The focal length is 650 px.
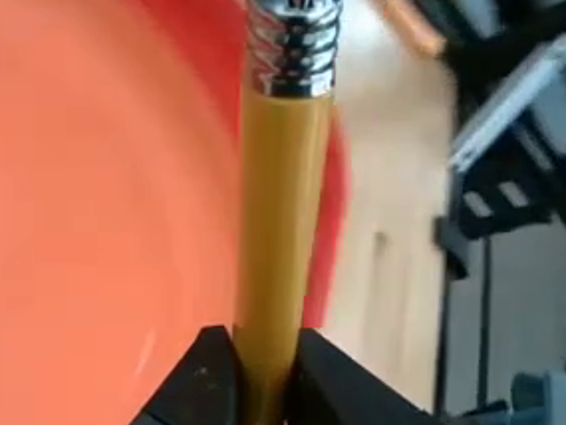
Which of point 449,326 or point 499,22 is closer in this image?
point 449,326

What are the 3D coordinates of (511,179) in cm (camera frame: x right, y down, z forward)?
(25.0, -3.5, 75.5)

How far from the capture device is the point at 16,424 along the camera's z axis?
223mm

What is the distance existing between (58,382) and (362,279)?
0.818ft

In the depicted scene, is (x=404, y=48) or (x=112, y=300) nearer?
(x=112, y=300)

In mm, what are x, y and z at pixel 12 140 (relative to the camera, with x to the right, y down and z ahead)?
(-113, -30, 258)

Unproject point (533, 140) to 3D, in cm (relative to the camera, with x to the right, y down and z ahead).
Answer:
(26.2, -7.6, 72.6)

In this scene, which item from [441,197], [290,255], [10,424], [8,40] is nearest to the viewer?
[290,255]

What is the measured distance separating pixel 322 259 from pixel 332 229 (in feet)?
0.08

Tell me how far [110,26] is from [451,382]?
36.1 centimetres

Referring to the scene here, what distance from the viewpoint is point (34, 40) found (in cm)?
27.6

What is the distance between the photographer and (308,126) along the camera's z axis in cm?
7.4

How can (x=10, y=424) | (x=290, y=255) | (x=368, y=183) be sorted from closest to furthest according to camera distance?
(x=290, y=255)
(x=10, y=424)
(x=368, y=183)

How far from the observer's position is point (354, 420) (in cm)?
7.0

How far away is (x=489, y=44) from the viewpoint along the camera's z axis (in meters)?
0.65

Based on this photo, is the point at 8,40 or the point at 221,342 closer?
the point at 221,342

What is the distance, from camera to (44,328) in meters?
0.24

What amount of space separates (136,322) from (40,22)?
0.460 ft

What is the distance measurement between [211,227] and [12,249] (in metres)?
0.10

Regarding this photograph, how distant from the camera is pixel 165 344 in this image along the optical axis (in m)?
0.28

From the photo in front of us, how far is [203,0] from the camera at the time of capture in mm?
385

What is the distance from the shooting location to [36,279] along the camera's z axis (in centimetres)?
24.9

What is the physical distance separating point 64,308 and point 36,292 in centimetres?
1.4
